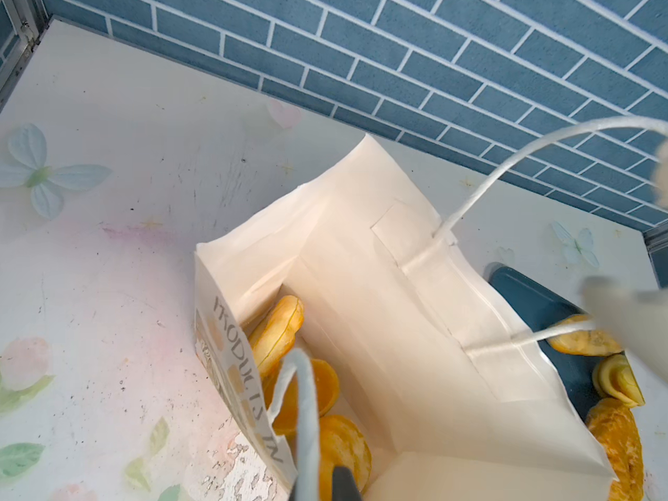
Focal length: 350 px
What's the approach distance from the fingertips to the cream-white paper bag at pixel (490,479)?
Still 8.3 centimeters.
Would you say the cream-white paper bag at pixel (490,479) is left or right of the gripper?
Looks like right.
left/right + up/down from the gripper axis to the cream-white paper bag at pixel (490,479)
Go 10.8 centimeters to the right and 11.7 centimeters down.
